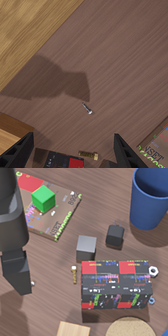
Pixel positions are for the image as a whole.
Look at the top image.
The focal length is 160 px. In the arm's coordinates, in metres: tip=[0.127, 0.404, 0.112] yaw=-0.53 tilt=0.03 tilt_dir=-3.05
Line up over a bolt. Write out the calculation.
Bolt: pixel (89, 111)
Spot straight below the gripper: (79, 104)
Offset right in the image ≈ 0.015 m
Offset up in the image ≈ -0.008 m
Image right, in the arm's axes = (cos(yaw), sin(yaw)) = (cos(-0.53), sin(-0.53)) = (0.863, -0.506)
Image up, in the arm's axes = (-sin(yaw), cos(yaw)) = (0.506, 0.863)
Move = offset right · image right + offset up · image up = 0.015 · (0.863, -0.506) + (-0.008) · (0.506, 0.863) = (0.009, -0.014) m
Target = tip + move = (0.127, 0.404) + (0.009, -0.014) = (0.136, 0.390) m
Length of the move = √(0.009² + (-0.014)²) = 0.017 m
Lined up before the move (within 0.02 m)? 0.017 < 0.02, so yes
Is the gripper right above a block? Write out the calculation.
Block: pixel (2, 135)
Spot straight below the gripper: (79, 104)
Offset right in the image ≈ -0.104 m
Offset up in the image ≈ -0.033 m
Image right, in the arm's axes = (cos(yaw), sin(yaw)) = (cos(-0.53), sin(-0.53)) = (0.863, -0.506)
Image up, in the arm's axes = (-sin(yaw), cos(yaw)) = (0.506, 0.863)
Move = offset right · image right + offset up · image up = -0.104 · (0.863, -0.506) + (-0.033) · (0.506, 0.863) = (-0.106, 0.024) m
Target = tip + move = (0.127, 0.404) + (-0.106, 0.024) = (0.021, 0.428) m
Length of the move = √((-0.106)² + 0.024²) = 0.109 m
Lined up (within 0.02 m)? 0.109 ≥ 0.02, so no
